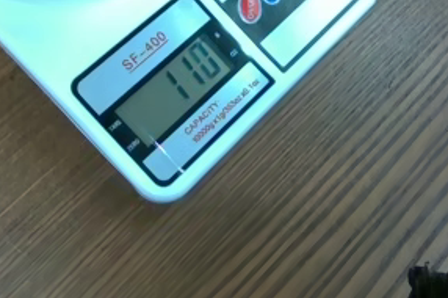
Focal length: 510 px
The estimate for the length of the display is 50 millimetres.
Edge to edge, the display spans 19 millimetres.
